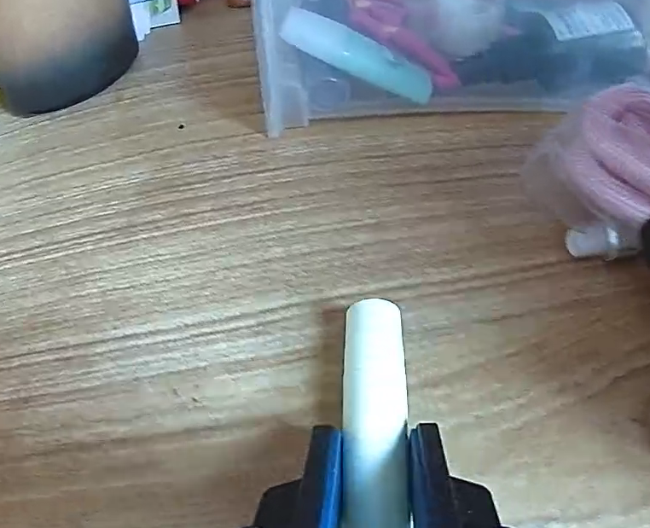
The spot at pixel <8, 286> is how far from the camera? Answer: 0.174 metres
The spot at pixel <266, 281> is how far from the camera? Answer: 0.168 metres
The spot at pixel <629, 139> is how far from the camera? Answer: 0.152 metres
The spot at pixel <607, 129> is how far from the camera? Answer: 0.152 metres
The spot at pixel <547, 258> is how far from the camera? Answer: 0.169 metres
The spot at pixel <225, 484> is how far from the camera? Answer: 0.123 metres
